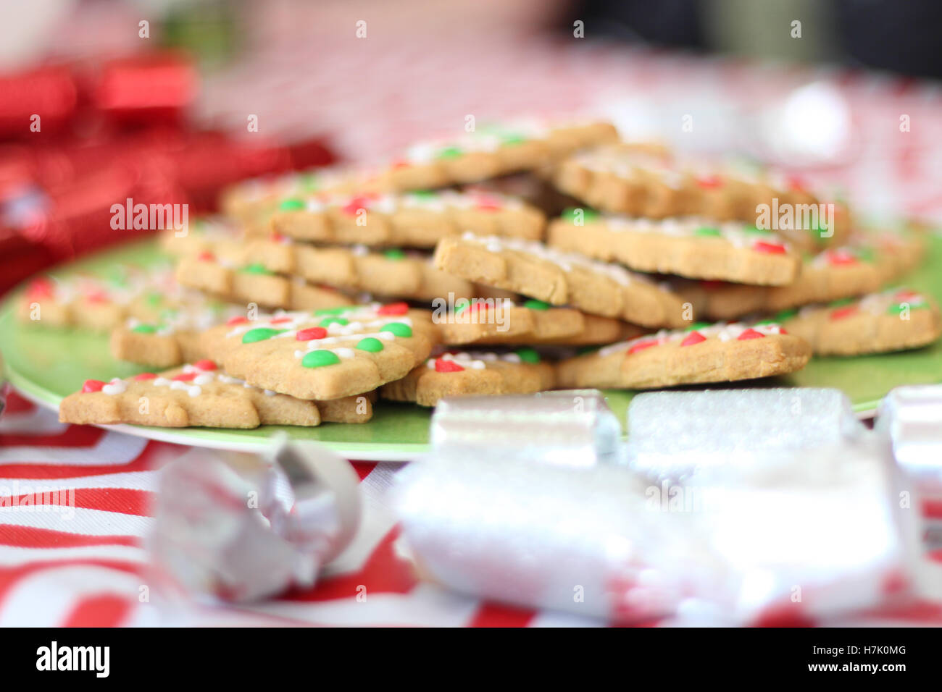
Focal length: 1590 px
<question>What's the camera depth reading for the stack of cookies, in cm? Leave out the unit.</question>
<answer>48.8</answer>
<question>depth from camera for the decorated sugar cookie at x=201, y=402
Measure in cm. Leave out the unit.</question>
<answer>43.1</answer>
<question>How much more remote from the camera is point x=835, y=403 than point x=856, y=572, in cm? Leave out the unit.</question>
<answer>5.1</answer>
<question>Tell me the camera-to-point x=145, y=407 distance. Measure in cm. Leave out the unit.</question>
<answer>43.3</answer>
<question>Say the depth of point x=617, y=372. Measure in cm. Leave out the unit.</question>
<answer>45.8</answer>
